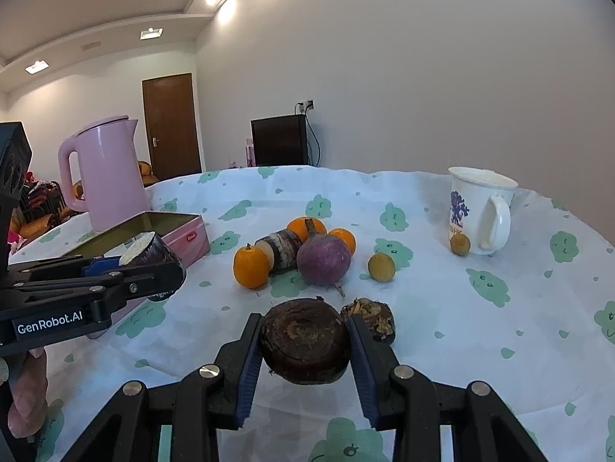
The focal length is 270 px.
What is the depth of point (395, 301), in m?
0.22
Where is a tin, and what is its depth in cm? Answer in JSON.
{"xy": [191, 237], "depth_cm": 29.8}
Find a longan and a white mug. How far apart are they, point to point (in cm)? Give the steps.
Longan: at (380, 267), depth ≈ 24.7 cm
White mug: at (479, 210), depth ≈ 26.1 cm
Gap across the image ≈ 14.8 cm
Depth gap = 26.1 − 24.7 = 1.4 cm
Distance = √(gap across the image² + depth gap²) = √(14.8² + 1.4²) = 14.9 cm
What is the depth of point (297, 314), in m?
0.11
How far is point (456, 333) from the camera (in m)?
0.18
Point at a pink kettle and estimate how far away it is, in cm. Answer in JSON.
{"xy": [111, 180], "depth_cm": 39.0}
